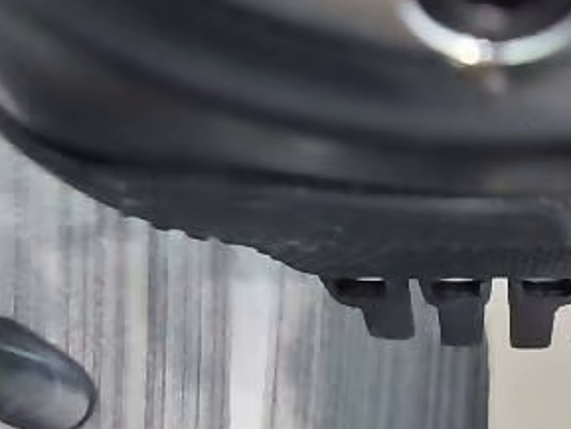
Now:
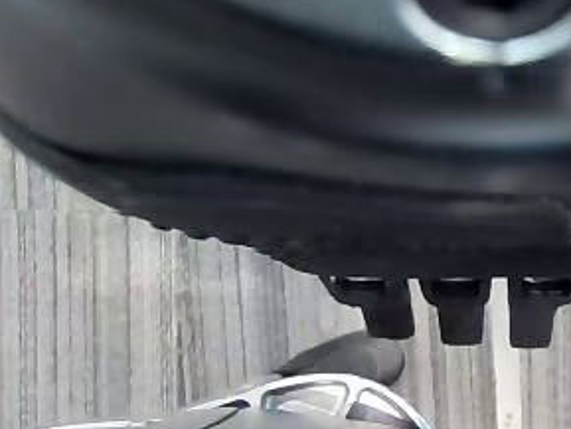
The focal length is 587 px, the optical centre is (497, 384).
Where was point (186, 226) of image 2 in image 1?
on the gripper
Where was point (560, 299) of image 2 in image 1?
on the gripper
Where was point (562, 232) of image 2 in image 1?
on the gripper
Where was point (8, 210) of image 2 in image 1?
out of view
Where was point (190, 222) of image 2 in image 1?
on the gripper
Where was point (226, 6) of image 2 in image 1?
on the gripper
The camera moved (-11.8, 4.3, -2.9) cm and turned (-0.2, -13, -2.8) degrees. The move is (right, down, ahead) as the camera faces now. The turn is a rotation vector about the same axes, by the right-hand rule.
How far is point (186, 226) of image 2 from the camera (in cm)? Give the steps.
In image 1: it moves with the camera, so can't triangulate
Depth ≈ 7.2 cm
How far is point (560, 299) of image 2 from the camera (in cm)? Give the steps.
In image 1: it moves with the camera, so can't triangulate
Depth ≈ 11.1 cm
